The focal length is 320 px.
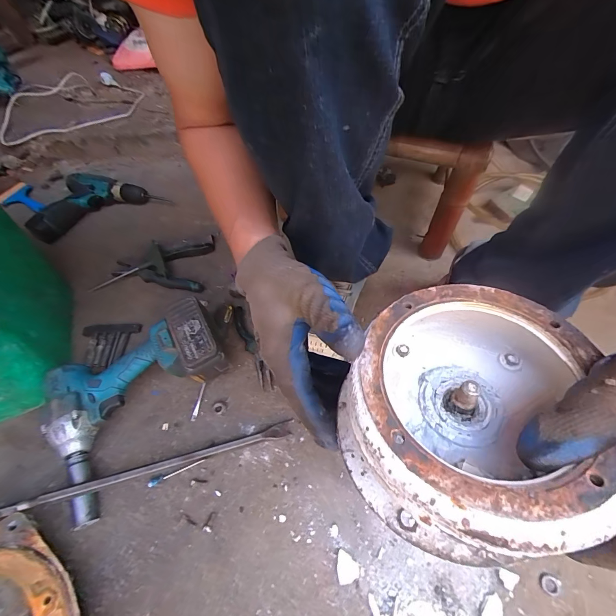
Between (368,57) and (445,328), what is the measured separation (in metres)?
0.188

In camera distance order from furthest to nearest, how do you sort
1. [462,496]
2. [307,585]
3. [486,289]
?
[307,585]
[486,289]
[462,496]

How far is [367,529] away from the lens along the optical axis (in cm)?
37.1

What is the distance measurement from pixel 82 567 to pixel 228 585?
0.562 feet

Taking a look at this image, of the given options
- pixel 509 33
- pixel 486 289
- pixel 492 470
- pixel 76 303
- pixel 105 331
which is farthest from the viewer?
pixel 76 303

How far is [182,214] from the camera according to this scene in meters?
0.718

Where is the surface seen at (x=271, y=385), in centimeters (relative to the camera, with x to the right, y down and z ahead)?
(-5.4, 11.6, 47.4)

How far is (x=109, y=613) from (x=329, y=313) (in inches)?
16.55

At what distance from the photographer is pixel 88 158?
81.6cm

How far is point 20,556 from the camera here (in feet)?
1.072

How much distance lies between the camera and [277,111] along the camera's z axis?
18.7 cm

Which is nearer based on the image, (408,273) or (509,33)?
(509,33)

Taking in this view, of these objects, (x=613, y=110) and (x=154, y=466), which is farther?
(x=154, y=466)

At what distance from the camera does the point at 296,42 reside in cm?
15.0

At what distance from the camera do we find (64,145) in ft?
2.655

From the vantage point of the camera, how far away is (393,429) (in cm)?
16.7

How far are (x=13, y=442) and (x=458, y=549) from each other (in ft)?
1.891

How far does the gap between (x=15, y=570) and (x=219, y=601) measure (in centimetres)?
20.9

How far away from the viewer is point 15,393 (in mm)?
435

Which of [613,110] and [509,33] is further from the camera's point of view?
[509,33]

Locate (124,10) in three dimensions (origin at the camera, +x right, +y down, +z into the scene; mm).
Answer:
(-660, -1070, 1133)

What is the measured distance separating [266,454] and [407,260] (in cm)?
43.3

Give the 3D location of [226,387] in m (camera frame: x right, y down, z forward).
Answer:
(-0.126, 0.121, 0.484)
